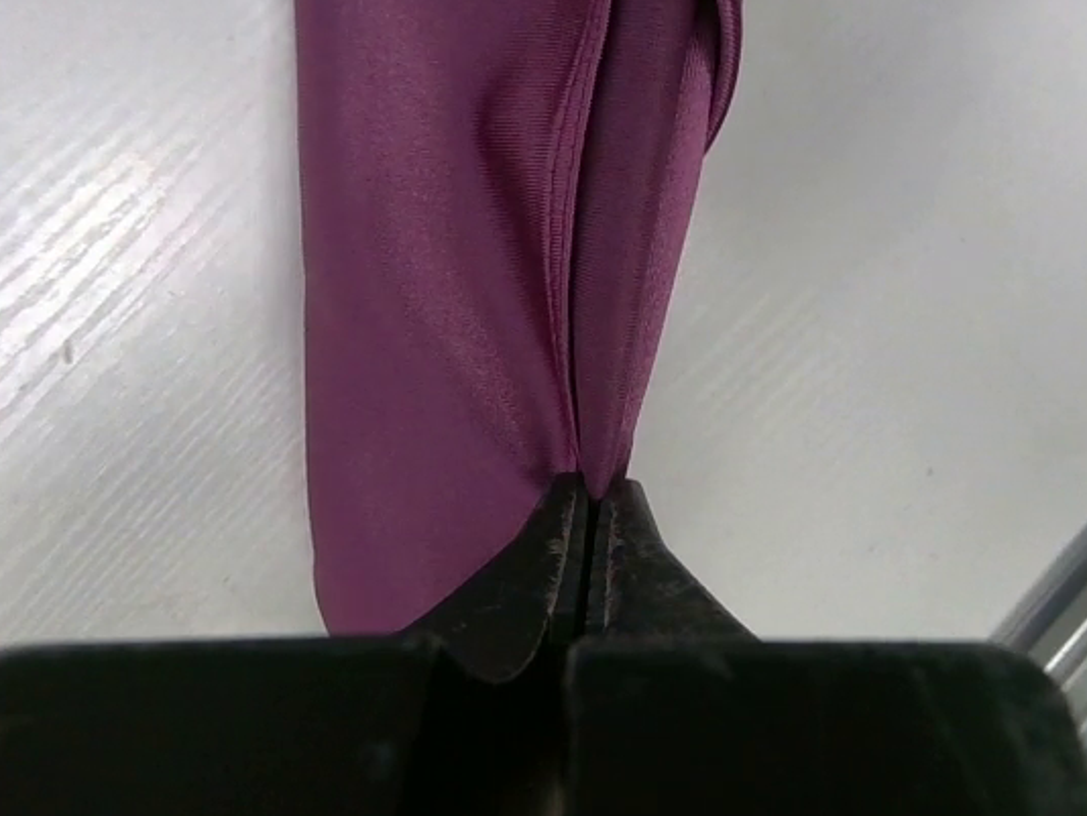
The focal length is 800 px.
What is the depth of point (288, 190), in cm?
16.0
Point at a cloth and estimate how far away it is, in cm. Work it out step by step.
Pixel: (518, 66)
Endpoints: (306, 267), (674, 267)
Size in pixels = 674 - 306 = 368 px
Actual size: about 7.5 cm
Distance from the camera = focal length * actual size / size in pixels = 800 * 7.5 / 368 = 16.3 cm
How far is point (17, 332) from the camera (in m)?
0.149
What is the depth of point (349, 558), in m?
0.181
